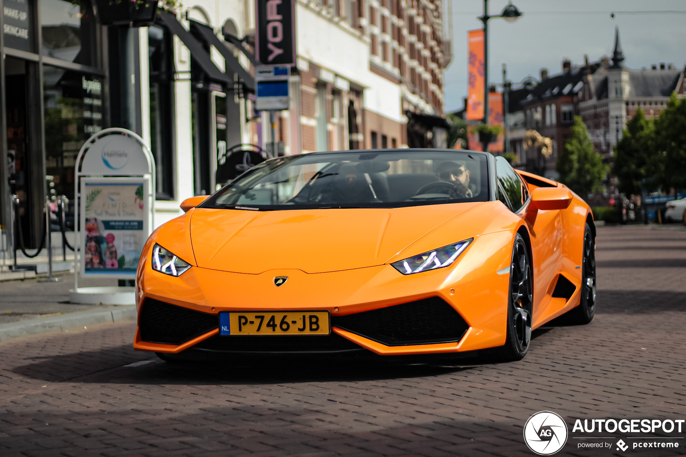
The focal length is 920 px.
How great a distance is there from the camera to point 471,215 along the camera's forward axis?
5.02m

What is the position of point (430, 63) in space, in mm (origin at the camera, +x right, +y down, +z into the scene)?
(4986, -9401, 52656)

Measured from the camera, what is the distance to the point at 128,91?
34.7ft

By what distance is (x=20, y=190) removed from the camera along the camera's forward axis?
47.9 feet

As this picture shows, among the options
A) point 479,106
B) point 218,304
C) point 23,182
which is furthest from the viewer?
point 479,106

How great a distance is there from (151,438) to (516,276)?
7.76 ft

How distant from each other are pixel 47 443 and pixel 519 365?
264 cm

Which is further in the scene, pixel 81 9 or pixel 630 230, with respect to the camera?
pixel 630 230

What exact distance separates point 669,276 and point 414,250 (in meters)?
8.89

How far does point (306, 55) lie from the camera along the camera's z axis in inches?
1047

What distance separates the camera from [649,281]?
38.7 ft

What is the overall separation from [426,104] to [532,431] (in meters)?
47.4

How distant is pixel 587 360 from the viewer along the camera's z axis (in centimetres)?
544

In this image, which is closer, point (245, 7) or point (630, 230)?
point (245, 7)

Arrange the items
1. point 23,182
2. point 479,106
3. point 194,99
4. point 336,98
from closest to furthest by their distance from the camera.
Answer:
point 23,182 → point 194,99 → point 336,98 → point 479,106

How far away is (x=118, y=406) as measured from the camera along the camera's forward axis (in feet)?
14.1

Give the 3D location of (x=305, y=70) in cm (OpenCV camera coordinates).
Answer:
(-108, -457, 2669)

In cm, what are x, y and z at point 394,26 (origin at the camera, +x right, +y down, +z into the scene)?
(230, -893, 4078)

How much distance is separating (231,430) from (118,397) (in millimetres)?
1050

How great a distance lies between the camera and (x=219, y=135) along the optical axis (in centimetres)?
2169

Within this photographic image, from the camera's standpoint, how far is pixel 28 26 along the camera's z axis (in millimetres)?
14922

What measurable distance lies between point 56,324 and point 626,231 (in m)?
31.8

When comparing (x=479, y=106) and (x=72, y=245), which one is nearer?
(x=72, y=245)
